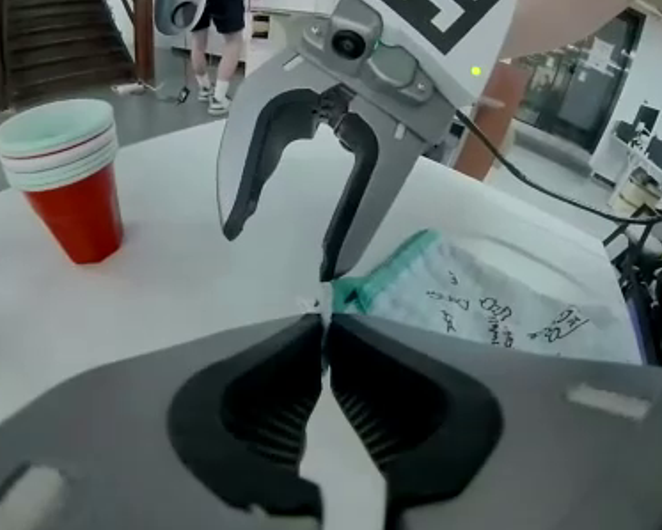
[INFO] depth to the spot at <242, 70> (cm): 242
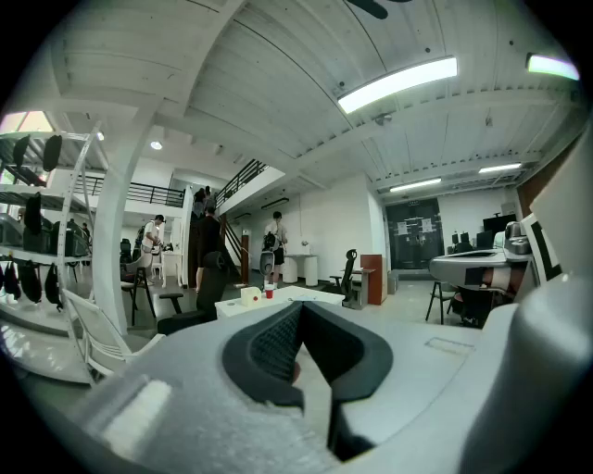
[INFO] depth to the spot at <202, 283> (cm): 125
